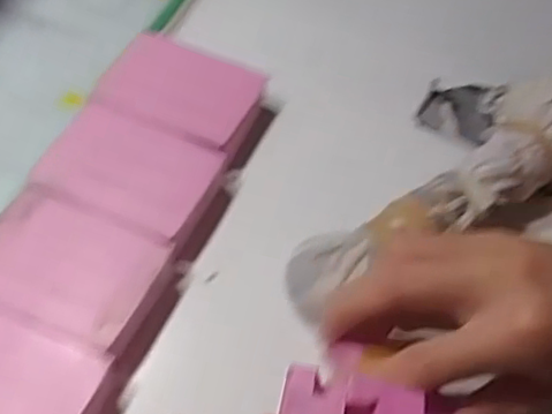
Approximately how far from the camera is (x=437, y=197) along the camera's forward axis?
1.045 ft

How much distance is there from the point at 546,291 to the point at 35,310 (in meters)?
0.193

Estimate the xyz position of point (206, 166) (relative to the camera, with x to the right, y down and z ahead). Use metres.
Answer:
(-0.032, -0.018, 0.333)

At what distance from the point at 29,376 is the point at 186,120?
0.140m

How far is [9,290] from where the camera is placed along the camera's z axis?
28.9 cm

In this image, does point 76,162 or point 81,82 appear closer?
point 76,162

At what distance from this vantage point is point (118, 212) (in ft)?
1.036

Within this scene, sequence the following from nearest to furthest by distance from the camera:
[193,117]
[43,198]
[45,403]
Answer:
1. [45,403]
2. [43,198]
3. [193,117]

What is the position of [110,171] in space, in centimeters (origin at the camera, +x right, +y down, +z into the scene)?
(-7.4, -1.6, 32.9)

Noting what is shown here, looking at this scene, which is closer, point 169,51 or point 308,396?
point 308,396

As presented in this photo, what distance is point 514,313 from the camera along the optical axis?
0.251m

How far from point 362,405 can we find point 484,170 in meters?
0.148

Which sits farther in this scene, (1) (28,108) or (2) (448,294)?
(1) (28,108)

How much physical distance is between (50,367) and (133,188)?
0.089 meters

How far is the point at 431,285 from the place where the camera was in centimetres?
26.4

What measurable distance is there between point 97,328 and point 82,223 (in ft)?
0.164

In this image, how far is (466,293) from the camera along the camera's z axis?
0.262 metres

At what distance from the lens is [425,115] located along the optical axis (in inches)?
14.93

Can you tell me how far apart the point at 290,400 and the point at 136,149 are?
163mm

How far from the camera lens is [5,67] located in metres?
0.372

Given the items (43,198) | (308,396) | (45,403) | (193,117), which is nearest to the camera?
(308,396)

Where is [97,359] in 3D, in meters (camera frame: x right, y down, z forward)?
(-0.067, 0.057, 0.273)

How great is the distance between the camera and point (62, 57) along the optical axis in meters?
0.380
